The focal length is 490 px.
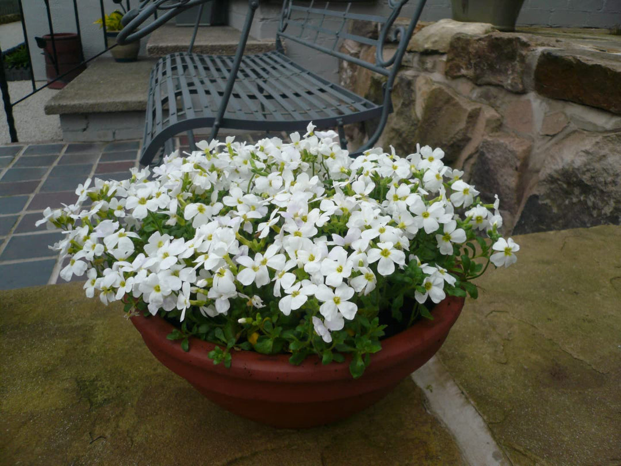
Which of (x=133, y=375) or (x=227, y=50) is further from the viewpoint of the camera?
(x=227, y=50)

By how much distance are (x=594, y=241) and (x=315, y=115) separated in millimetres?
965

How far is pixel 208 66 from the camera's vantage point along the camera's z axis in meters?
2.31

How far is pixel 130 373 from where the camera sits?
40.9 inches

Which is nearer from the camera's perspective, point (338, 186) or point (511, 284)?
point (338, 186)

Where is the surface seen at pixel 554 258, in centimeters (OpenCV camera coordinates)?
(73, 7, 146)

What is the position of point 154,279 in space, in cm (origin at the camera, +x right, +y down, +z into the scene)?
(-23, 7, 71)

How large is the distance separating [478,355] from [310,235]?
0.58 m

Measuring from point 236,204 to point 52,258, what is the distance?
4.82 ft

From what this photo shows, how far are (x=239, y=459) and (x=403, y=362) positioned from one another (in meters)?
0.34

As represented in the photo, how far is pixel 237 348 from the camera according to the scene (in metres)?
0.75

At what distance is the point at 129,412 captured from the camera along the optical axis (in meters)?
0.94

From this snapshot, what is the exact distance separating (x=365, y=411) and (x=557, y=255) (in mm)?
871

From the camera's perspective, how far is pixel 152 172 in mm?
2012

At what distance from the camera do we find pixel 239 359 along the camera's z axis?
28.6 inches

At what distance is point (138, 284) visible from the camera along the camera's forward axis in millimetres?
745

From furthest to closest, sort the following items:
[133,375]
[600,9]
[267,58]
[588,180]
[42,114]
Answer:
1. [42,114]
2. [600,9]
3. [267,58]
4. [588,180]
5. [133,375]

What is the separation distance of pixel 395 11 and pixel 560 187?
0.86 m

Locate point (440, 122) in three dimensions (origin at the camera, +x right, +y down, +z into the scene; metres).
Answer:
(0.61, -0.52, 2.30)

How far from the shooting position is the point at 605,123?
1.62m

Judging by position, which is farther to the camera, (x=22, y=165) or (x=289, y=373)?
(x=22, y=165)

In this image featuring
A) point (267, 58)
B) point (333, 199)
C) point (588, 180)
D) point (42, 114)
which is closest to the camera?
point (333, 199)

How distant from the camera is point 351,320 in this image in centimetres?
75
